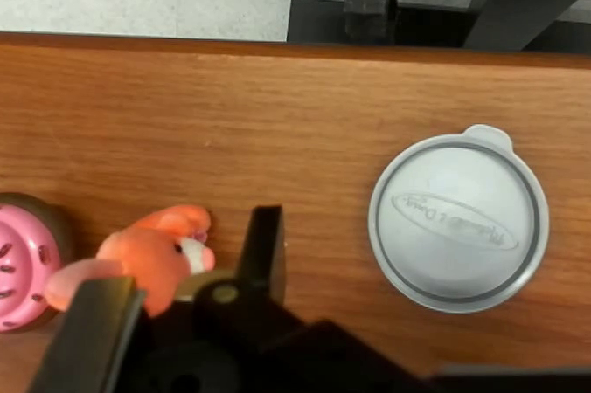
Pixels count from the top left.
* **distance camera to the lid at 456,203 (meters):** 0.251
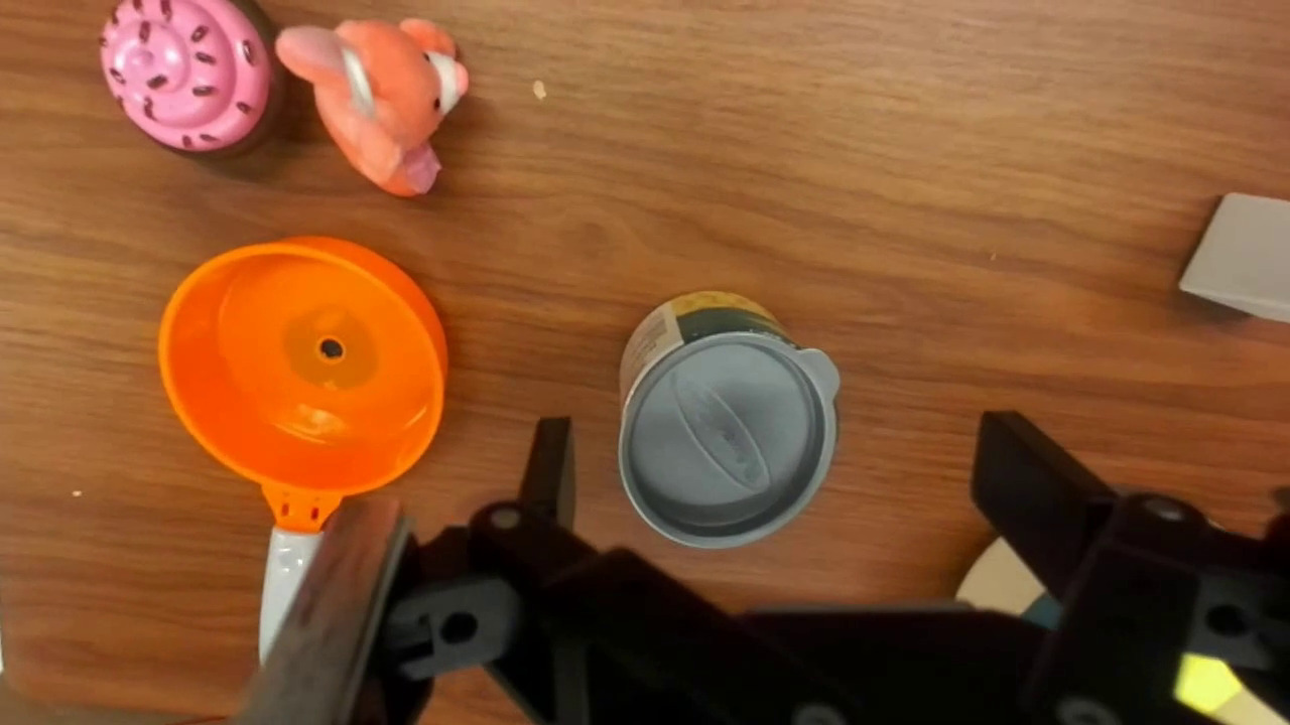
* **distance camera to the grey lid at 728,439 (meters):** 0.229
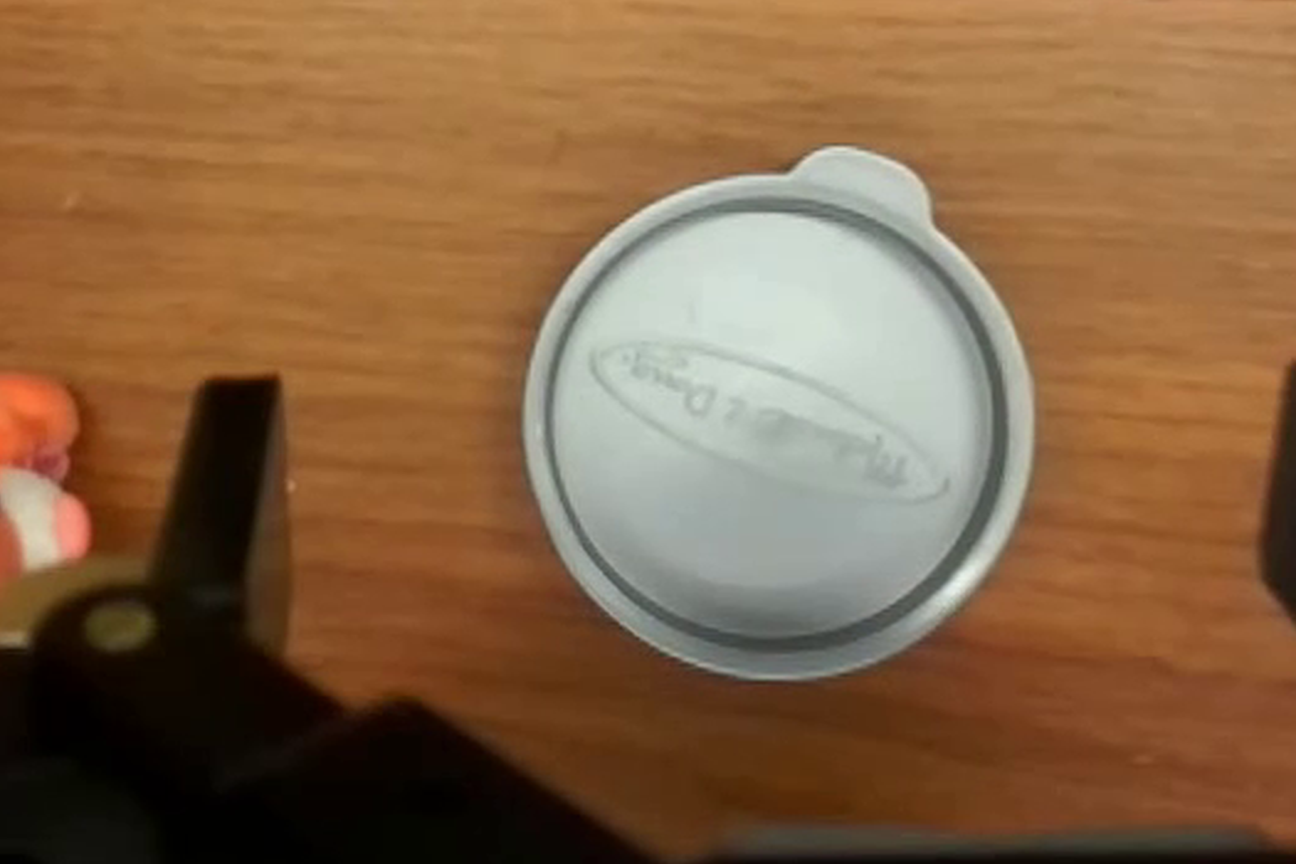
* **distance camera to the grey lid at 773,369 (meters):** 0.251
